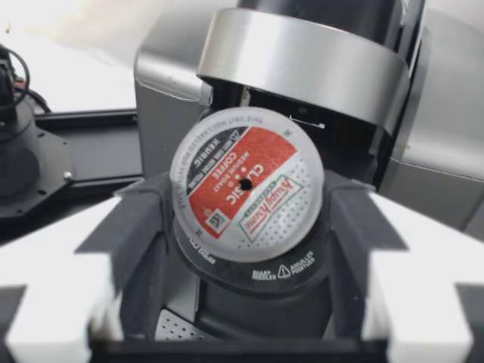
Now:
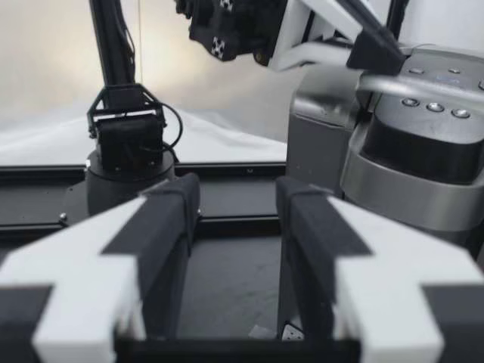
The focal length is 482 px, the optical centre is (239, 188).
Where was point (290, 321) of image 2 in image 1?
[167, 305]
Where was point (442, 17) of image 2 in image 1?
out of view
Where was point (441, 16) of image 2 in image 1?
out of view
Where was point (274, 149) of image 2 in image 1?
hidden
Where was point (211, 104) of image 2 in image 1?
[92, 39]
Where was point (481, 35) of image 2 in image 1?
out of view
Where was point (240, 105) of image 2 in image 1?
[126, 39]
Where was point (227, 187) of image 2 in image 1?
[109, 140]
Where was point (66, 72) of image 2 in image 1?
out of view
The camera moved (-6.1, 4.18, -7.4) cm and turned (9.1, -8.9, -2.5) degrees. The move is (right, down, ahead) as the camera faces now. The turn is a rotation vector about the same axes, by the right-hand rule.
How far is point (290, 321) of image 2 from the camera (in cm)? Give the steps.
Match in image 1: (167, 305)
Lens distortion: small
With the camera's turn undone = (167, 305) rotated by (-9.1, 8.9, 2.5) degrees = (234, 386)
Parallax in y = 386 - 321 = 65 px
Pixels from centre = 386 - 188 = 198 px
Depth = (focal length * move down - pixels from centre * move ahead) / parallax = (482 * 4.18 - 198 * (-7.4)) / 65 = (2014.76 - (-1465.2)) / 65 = 3479.96 / 65 = 53.5 cm
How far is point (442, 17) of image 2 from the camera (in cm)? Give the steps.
Match in image 1: out of view, so can't triangulate
Depth ≈ 93.9 cm
